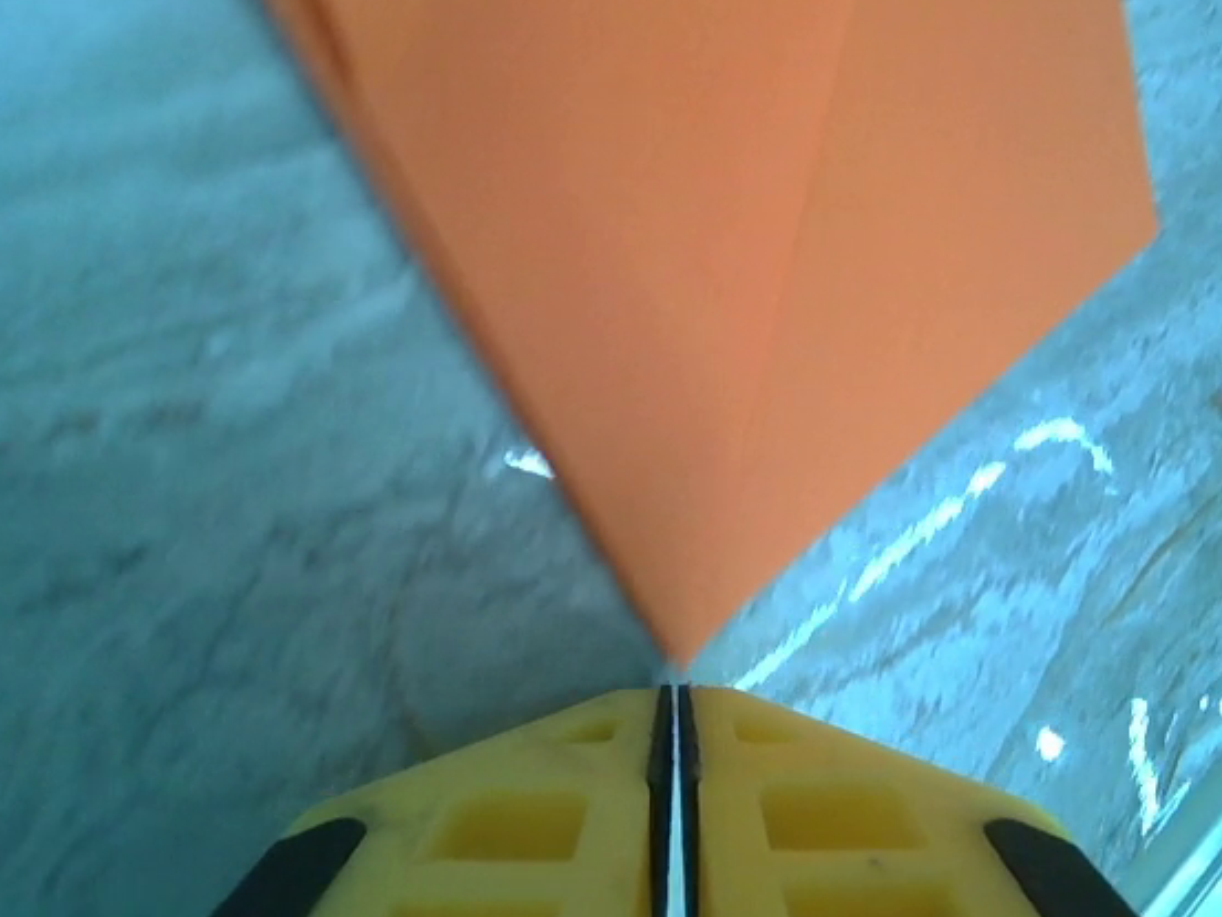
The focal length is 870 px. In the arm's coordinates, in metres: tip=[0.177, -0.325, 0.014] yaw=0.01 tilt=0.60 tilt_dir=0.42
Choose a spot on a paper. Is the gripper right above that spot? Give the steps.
Paper: at (763, 208)
Where the gripper would land: (658, 718)
Offset right in the picture ≈ 0.012 m
Offset up in the picture ≈ 0.055 m
Picture right, in the arm's axes = (cos(yaw), sin(yaw)) = (cos(0.01), sin(0.01)) = (1.000, 0.010)
Picture up, in the arm's axes = (-sin(yaw), cos(yaw)) = (-0.010, 1.000)
Move = offset right × picture right + offset up × picture up = 0.012 × (1.000, 0.010) + 0.055 × (-0.010, 1.000) = (0.011, 0.055) m
New position = tip + move = (0.177, -0.325) + (0.011, 0.055) = (0.188, -0.270) m
Distance to move = √(0.011² + 0.055²) = 0.056 m
Lined up (within 0.02 m)? 0.056 ≥ 0.02, so no
